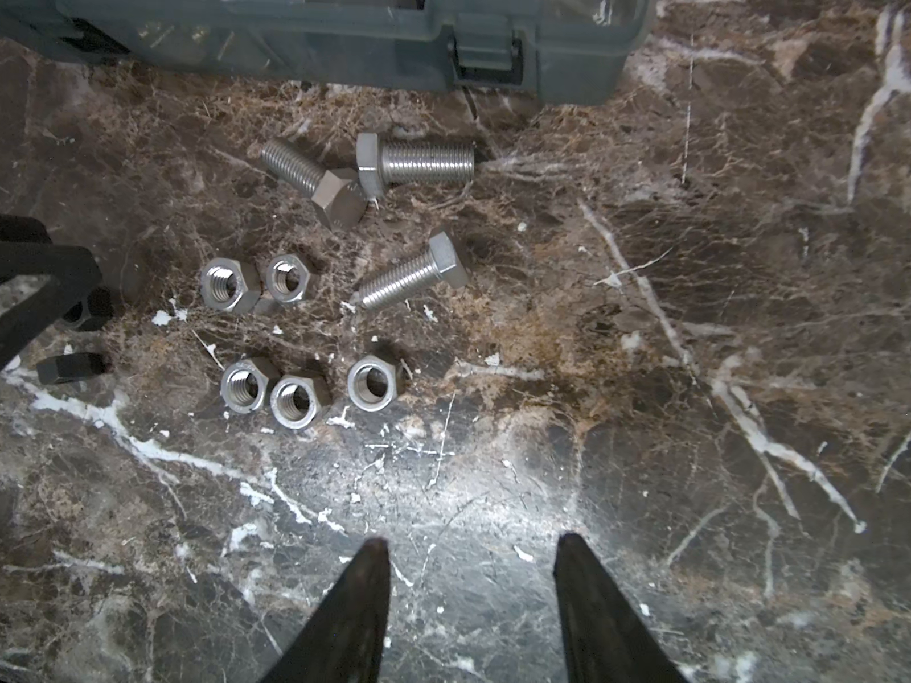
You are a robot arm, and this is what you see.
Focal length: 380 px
Prompt: Is the gripper more to the left than the black nut at column 66, row 368 is? True or false?
Response: False

Prompt: How far forward is the black nut at column 66, row 368, measured from the fingertips along where the gripper points, in cm?
Response: 10 cm

